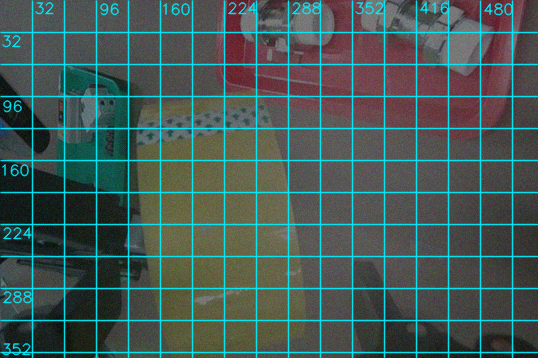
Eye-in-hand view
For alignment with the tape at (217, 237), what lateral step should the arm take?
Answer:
0.7 centimeters to the left to line up with the tape at (217, 237).
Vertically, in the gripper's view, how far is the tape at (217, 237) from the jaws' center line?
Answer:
Target offset 2.1 centimeters up.
